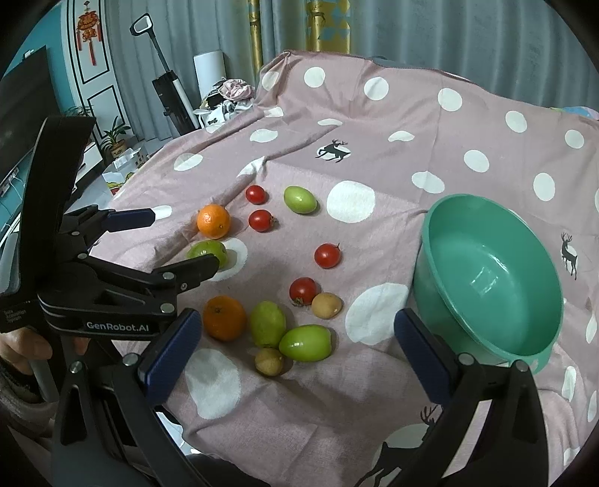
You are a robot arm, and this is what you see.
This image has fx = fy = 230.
The green lemon-shaped fruit at (298, 198) vs the green apple at (267, 318), which is nearer the lens?
Options: the green apple | the green lemon-shaped fruit

the green apple

Any idea how wide the dark red tomato at (327, 256) is?
Options: 6.2 cm | 3.1 cm

3.1 cm

Can you tell how far the dark red tomato at (327, 256) is from the camera?
Options: 26.2 cm | 13.1 cm | 52.6 cm

26.2 cm

